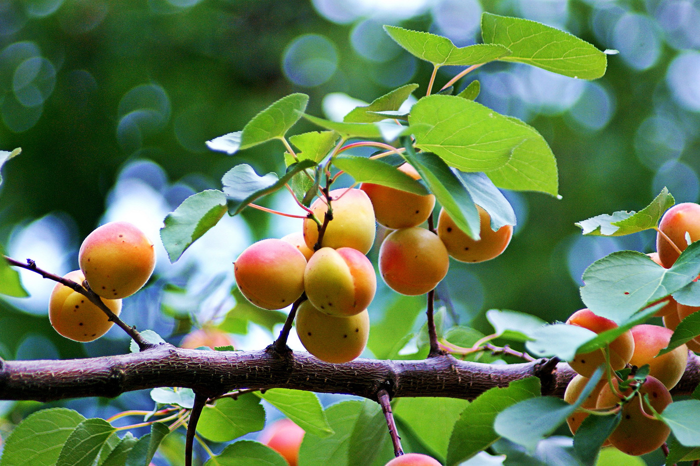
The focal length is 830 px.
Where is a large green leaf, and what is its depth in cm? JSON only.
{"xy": [544, 46], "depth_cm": 45.5}
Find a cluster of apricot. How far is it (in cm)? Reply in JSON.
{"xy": [349, 264], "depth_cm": 42.7}
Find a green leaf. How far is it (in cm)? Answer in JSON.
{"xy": [443, 48], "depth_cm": 45.1}
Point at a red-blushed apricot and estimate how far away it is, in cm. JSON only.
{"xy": [635, 420], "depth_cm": 41.9}
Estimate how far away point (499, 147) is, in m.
0.407
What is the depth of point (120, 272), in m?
0.462
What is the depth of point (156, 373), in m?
0.441
